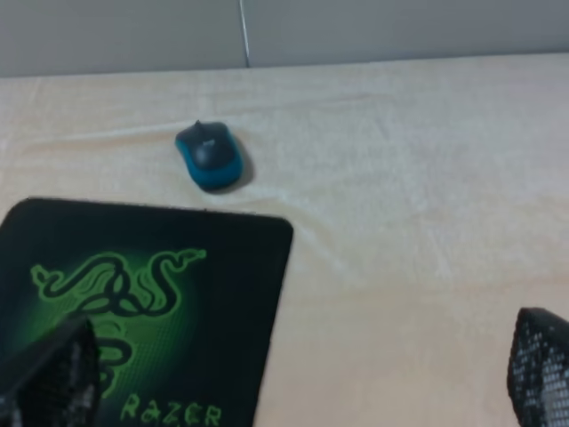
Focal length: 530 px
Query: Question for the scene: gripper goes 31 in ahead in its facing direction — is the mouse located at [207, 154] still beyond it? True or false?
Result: false
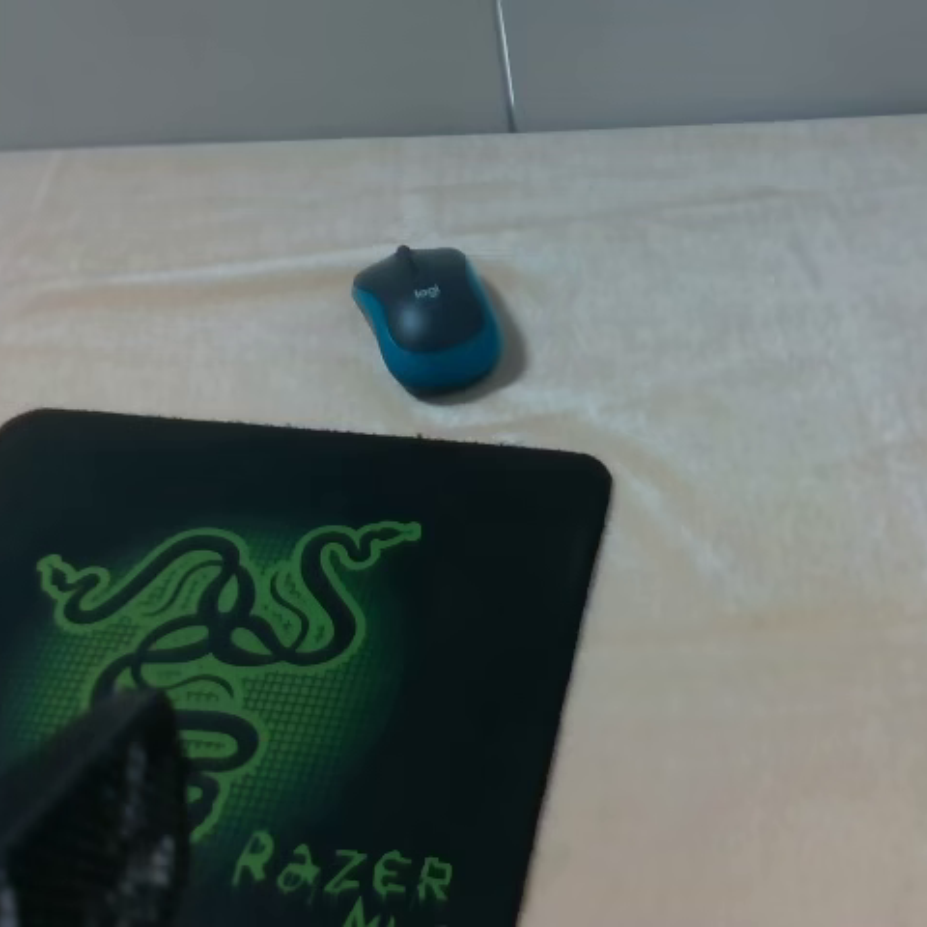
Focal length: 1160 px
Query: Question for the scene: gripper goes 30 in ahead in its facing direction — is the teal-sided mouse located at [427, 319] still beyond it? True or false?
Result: false
